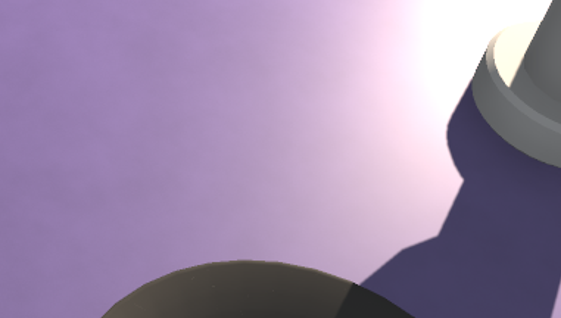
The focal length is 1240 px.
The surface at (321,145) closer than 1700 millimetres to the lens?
Yes
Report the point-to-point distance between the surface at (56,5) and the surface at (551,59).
330 millimetres
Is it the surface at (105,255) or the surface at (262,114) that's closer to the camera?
The surface at (105,255)
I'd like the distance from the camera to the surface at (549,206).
810 millimetres
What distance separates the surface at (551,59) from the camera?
820 millimetres
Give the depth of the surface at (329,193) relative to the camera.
768 millimetres
